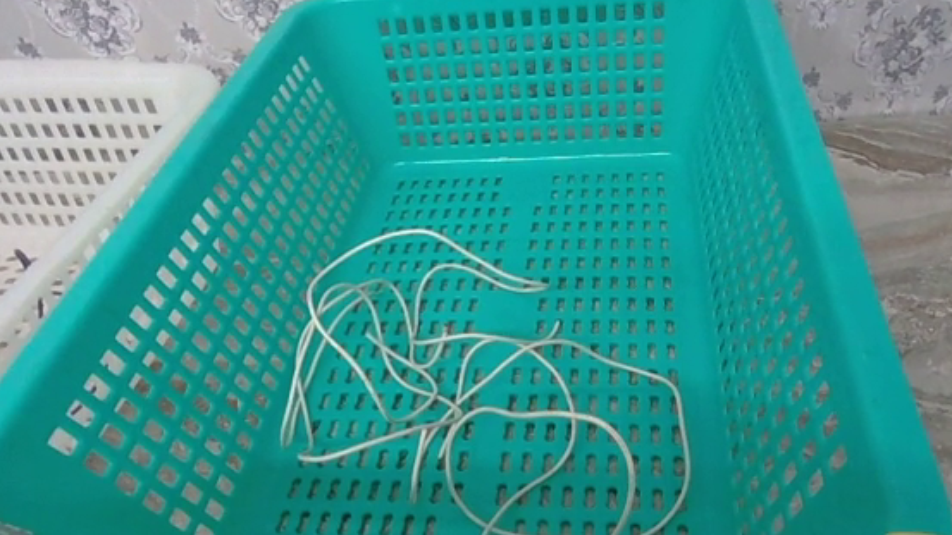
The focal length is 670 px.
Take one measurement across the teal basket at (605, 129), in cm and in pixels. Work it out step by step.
Physical span ≈ 26.1 cm
Edge pixels: (23, 353), (879, 303)
Span in the image = √((879 − 23)² + (353 − 303)²) = 857 px
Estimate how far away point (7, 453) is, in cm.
19.2
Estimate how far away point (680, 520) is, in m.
0.26
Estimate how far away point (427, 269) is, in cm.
36.9
